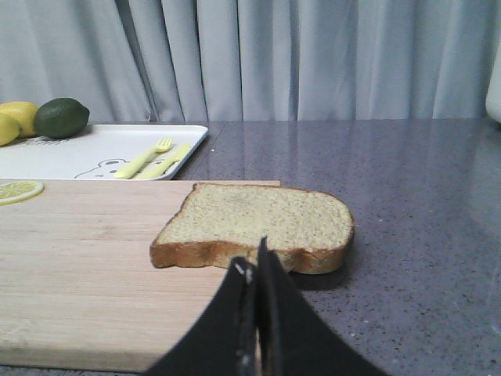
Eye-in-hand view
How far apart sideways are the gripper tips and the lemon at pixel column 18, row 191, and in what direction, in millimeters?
left by 242 mm

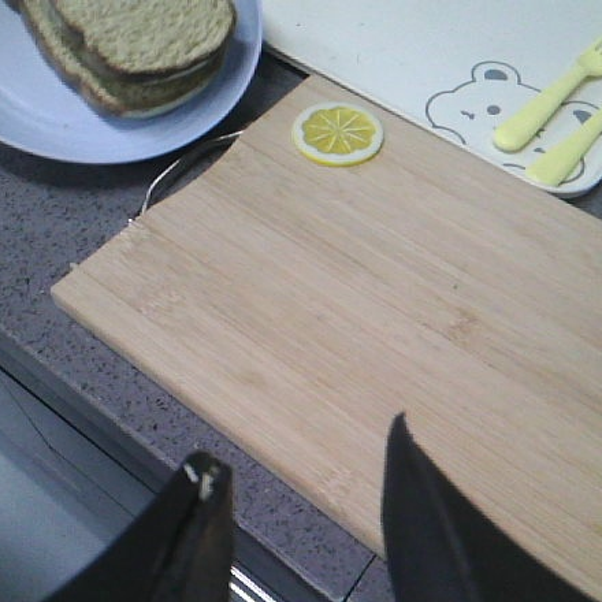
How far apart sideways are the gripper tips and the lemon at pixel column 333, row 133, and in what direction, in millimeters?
right by 21 mm

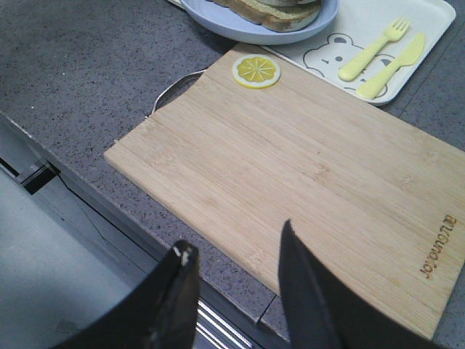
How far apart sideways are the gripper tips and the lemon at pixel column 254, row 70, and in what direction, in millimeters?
right by 24 mm

